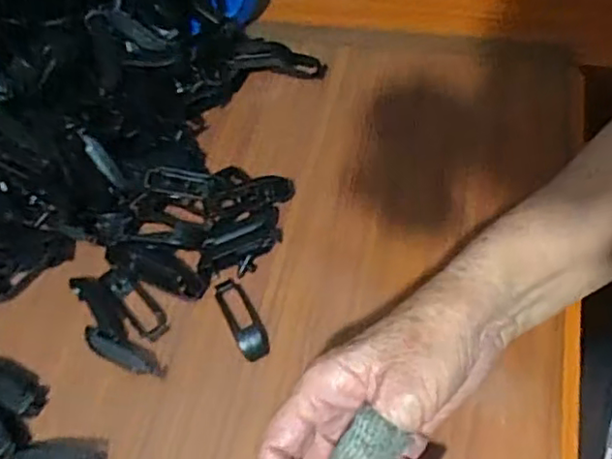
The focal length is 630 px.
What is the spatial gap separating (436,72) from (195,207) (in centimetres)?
20.7

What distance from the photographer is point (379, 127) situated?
1.458 feet

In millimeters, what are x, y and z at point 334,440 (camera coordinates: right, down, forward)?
(13, 98, 290)

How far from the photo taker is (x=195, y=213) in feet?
1.39

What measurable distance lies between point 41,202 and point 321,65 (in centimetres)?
23.0

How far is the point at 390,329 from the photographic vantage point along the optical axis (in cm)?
28.3

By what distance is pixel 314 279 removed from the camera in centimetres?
40.0

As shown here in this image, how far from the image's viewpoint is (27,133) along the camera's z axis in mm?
420

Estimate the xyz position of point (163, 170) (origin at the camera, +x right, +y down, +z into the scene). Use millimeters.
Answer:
(-96, -39, 420)

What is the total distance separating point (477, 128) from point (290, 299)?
183mm

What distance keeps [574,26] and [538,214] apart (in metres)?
0.27

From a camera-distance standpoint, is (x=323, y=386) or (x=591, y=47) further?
(x=591, y=47)

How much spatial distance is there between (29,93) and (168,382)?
215 millimetres

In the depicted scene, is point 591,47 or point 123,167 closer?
point 123,167

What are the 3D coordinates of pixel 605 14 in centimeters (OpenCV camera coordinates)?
(24.5, -17.6, 51.1)

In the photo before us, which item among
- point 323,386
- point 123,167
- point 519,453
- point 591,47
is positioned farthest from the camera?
point 591,47

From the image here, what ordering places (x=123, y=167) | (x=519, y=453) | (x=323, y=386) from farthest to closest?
(x=123, y=167)
(x=519, y=453)
(x=323, y=386)

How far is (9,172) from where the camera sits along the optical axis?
41.2cm

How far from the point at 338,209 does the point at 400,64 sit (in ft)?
0.43

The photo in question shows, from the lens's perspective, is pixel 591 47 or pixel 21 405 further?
pixel 591 47

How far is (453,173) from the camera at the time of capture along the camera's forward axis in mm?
428

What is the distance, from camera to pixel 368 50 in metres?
0.49

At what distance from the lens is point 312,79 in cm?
48.5
